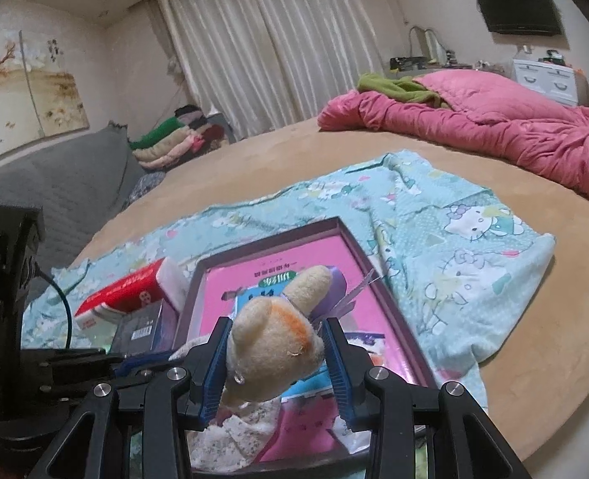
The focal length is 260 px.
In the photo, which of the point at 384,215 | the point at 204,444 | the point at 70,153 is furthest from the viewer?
the point at 70,153

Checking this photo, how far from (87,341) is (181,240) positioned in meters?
0.31

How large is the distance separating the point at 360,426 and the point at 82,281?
31.69 inches

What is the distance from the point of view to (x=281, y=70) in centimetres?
236.7

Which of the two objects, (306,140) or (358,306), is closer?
(358,306)

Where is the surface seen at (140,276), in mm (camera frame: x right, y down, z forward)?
(-198, 45, 289)

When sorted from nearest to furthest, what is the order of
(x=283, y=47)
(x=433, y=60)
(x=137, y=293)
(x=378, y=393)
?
(x=378, y=393), (x=137, y=293), (x=433, y=60), (x=283, y=47)

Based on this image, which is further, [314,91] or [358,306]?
[314,91]

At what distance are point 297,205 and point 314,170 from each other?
198 mm

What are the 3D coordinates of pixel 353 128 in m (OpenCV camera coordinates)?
(0.248, -0.468, 0.997)

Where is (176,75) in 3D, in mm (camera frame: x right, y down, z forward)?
(-1245, -1812, 2186)

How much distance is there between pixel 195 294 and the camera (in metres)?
0.33

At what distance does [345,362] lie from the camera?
0.277 ft

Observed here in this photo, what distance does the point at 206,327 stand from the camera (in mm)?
289

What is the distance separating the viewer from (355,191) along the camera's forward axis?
0.50 metres

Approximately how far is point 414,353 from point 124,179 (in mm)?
1766

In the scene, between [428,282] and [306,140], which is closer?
[428,282]

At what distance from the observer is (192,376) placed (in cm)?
7.1

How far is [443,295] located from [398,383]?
0.20 metres

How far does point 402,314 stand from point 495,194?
0.30 meters

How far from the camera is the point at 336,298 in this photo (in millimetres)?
131

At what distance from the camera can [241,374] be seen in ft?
0.29

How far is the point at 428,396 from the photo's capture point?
65 mm
